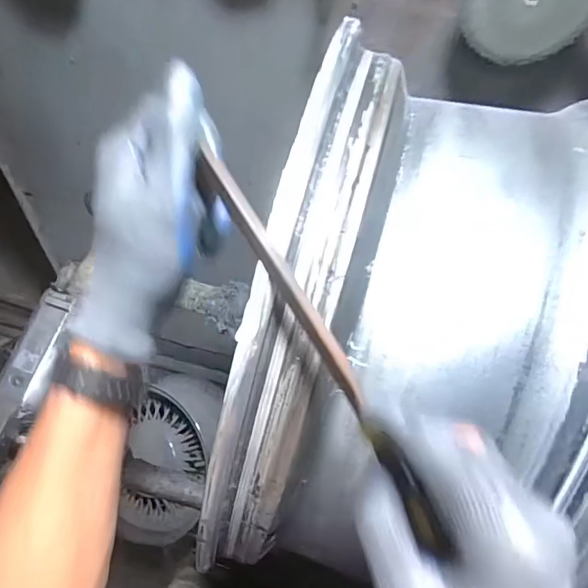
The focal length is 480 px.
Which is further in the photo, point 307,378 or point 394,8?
point 394,8

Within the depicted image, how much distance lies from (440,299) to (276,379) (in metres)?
0.112

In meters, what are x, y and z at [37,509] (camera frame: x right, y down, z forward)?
(-0.151, 0.126, 0.246)

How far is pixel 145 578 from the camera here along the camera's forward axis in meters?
0.960

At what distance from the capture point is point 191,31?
67.1 centimetres

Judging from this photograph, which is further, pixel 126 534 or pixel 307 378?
pixel 126 534

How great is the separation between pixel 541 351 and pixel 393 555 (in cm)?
15.0

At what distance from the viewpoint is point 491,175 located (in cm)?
33.8

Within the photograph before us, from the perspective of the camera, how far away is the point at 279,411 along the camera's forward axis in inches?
11.03

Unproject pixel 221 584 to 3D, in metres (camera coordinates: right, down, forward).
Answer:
(-0.171, 0.683, 0.997)

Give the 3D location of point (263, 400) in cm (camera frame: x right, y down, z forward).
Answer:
(-2.0, 6.7, 28.0)

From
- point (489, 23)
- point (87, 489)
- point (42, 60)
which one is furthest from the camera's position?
point (42, 60)

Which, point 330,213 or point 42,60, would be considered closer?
point 330,213

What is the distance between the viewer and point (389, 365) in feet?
0.979

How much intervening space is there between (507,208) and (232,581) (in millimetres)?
1024

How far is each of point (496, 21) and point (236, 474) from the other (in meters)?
0.523

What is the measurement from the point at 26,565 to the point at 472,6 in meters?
0.633

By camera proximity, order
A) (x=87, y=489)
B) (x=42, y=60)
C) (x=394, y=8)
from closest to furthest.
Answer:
1. (x=87, y=489)
2. (x=394, y=8)
3. (x=42, y=60)

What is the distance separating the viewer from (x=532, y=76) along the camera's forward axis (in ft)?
2.072

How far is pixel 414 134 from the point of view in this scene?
0.360 metres

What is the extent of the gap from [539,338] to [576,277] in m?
0.040

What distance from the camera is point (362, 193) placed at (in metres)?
0.299

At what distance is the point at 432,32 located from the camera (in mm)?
649
